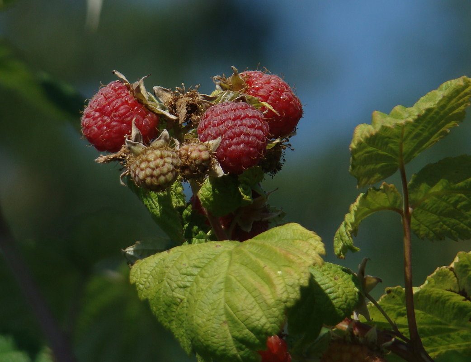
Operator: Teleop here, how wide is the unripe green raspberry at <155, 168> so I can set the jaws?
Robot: 0.4 inches
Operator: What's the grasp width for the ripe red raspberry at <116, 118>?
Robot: 0.7 inches
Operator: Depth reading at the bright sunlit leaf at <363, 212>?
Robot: 7.8 inches
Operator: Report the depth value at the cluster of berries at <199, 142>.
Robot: 7.5 inches
